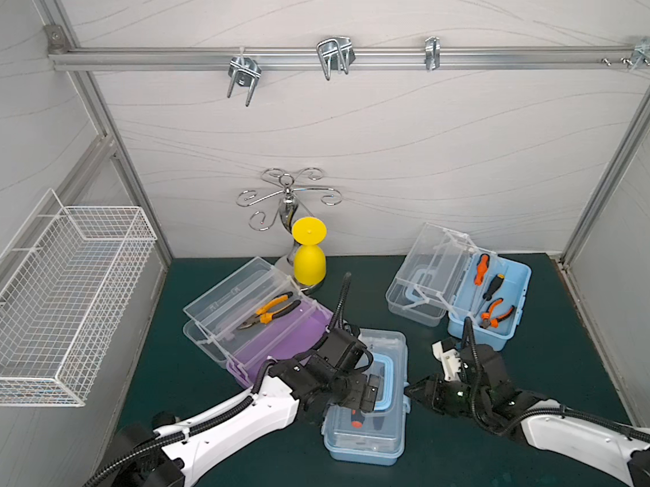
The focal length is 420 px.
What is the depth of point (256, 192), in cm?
97.4
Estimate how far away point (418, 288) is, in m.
1.026
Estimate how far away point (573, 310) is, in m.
1.138
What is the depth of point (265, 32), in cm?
79.7
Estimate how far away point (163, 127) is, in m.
0.940
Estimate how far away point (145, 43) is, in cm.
81.9
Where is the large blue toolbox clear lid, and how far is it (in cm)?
(351, 435), 80.5 cm
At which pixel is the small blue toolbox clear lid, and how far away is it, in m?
(428, 286), 1.039 m
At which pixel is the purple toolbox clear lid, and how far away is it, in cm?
(247, 307), 98.8 cm
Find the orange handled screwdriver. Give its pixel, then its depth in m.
(484, 263), 1.104 m
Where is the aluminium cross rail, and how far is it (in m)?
(63, 57), 0.783 m
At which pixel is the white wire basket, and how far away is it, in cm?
(41, 323), 69.5 cm
